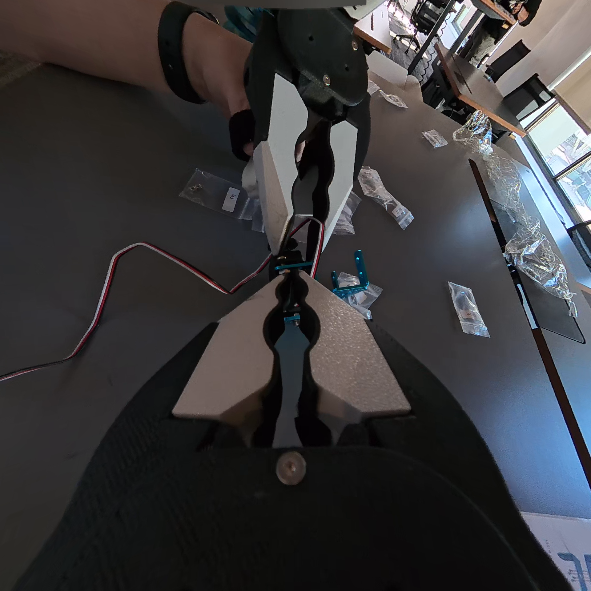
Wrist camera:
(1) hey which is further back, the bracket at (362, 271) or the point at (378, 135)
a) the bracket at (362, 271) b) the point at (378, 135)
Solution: b
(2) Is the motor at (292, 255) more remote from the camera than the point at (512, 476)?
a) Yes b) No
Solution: b
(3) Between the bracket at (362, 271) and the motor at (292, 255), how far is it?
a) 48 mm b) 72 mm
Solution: a
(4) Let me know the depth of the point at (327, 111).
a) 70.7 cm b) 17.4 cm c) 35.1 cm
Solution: b
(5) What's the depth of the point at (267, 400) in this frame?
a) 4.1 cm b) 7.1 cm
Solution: b
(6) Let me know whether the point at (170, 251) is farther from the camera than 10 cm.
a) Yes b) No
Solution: a
